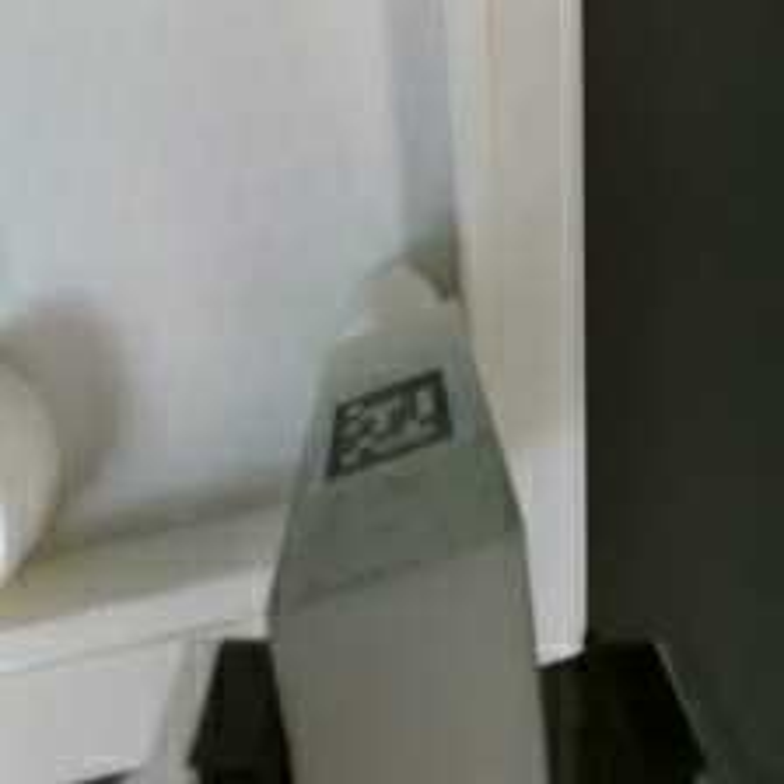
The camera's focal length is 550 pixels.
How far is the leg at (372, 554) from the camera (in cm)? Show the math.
Physical size ≈ 3.2 cm
Edge pixels: (276, 564), (524, 540)
Size in pixels = √((524 − 276)² + (564 − 540)²) = 249 px
Depth = focal length × physical size / size in pixels = 550 × 3.2 / 249 = 7.1 cm
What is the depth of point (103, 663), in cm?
14.6
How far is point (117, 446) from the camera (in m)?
0.162
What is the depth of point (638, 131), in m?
0.158
